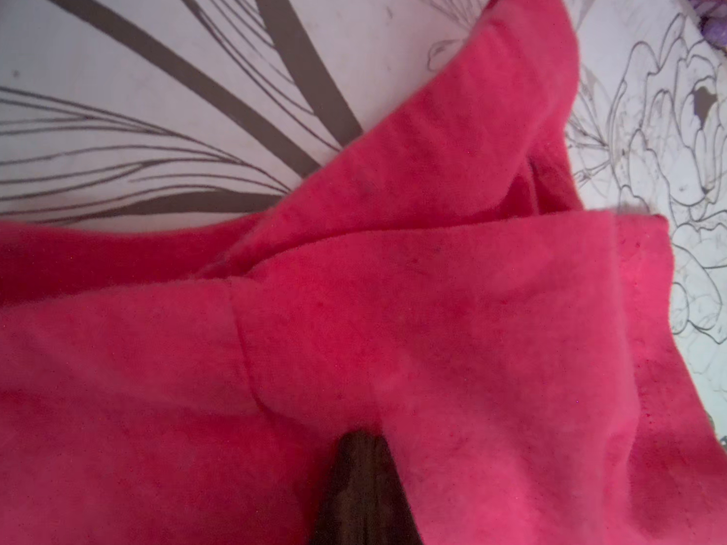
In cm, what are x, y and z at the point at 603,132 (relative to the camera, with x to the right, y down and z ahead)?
(8.6, -4.7, 11.6)

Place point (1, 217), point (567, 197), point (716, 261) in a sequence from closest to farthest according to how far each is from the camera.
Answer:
point (1, 217) → point (567, 197) → point (716, 261)

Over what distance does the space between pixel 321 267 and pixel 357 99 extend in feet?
0.146

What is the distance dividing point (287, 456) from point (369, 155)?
2.88 inches

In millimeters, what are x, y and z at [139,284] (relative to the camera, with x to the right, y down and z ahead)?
(-48, 2, 72)

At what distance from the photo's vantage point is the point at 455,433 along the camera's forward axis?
92 mm

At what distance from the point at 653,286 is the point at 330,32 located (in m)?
0.137

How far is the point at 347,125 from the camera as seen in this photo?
0.089 m

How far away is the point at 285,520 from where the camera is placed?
0.082m

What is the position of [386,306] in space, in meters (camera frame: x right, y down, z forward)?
(0.006, 0.008, 0.086)

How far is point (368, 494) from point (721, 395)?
0.180 m

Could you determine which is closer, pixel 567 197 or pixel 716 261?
pixel 567 197

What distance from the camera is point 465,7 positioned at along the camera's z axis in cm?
9.6

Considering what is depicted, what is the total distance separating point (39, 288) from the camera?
69 millimetres

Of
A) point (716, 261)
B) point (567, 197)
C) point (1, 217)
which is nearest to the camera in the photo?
point (1, 217)

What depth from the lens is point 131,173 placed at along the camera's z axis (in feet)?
0.248

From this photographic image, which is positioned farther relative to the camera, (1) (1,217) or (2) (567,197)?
(2) (567,197)

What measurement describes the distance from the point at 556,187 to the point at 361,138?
0.064 m

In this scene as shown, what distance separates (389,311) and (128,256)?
0.200 ft

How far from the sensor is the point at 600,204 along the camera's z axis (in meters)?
0.118

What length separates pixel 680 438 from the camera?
0.406 feet

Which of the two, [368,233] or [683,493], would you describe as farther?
[683,493]

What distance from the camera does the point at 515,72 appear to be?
0.093 m
